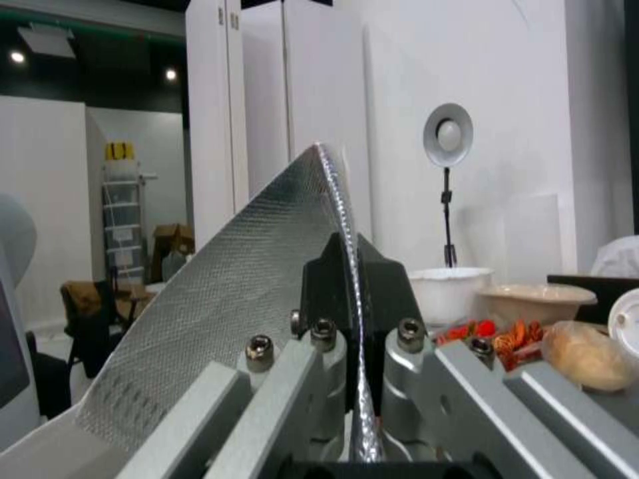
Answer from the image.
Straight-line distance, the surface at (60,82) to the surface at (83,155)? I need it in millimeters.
About 2374 millimeters apart.

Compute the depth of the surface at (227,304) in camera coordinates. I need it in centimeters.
Roughly 17.2 centimeters from the viewpoint.

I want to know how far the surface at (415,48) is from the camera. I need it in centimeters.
Looks like 131.1 centimeters.

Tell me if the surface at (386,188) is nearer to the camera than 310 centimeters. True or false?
True

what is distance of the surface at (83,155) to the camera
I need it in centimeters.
Roughly 287.3 centimeters.

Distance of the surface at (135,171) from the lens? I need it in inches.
Maybe 134.7 inches.

